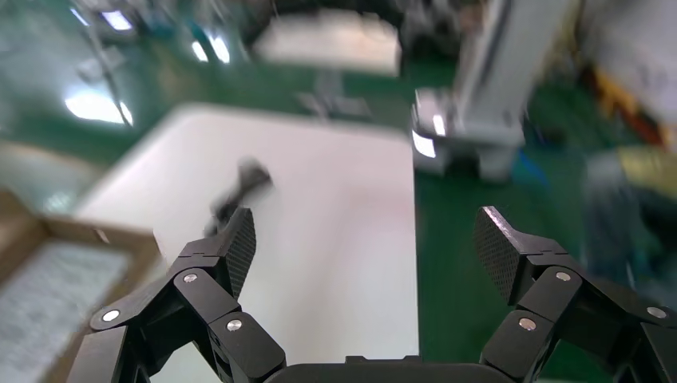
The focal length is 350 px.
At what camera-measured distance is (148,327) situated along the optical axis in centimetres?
9.6

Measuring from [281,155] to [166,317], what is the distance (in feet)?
1.895

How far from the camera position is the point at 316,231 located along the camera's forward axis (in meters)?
0.535

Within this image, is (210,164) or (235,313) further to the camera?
(210,164)

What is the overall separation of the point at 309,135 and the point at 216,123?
0.198 m

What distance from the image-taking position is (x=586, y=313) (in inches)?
3.91

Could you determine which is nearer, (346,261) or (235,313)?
(235,313)

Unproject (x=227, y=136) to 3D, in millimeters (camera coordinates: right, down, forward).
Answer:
(-225, -120, 697)

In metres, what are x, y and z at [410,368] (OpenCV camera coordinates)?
(0.015, 0.037, 0.073)

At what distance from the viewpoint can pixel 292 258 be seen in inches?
19.61

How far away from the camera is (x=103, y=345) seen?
8.2 centimetres

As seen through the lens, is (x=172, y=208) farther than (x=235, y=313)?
Yes

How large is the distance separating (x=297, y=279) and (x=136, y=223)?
269mm

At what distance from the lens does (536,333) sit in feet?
0.269

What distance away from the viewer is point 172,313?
100mm

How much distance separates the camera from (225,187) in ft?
1.950

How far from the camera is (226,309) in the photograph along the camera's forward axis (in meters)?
0.093

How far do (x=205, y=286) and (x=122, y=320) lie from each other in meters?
0.022

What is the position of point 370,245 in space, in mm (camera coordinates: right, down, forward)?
(46, 74, 522)

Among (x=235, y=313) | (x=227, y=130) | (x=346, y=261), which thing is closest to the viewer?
(x=235, y=313)

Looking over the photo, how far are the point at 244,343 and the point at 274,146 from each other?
62.0 cm

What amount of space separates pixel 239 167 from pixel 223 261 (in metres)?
0.532

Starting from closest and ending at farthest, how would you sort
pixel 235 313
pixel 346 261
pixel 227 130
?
1. pixel 235 313
2. pixel 346 261
3. pixel 227 130
